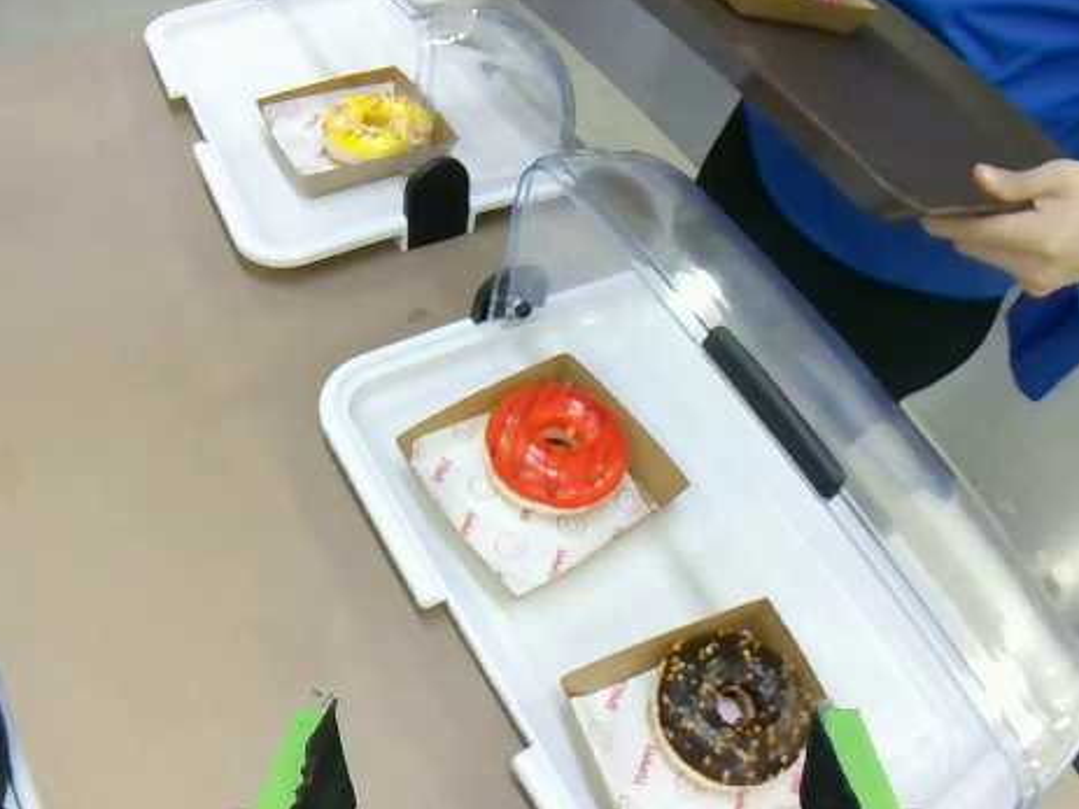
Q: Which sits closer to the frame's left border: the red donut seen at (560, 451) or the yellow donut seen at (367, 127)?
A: The yellow donut
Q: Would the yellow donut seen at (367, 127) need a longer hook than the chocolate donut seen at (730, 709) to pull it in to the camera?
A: Yes
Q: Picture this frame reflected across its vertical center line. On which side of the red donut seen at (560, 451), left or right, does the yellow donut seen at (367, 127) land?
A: Right
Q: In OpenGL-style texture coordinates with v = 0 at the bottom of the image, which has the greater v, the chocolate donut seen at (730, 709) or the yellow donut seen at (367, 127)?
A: The yellow donut
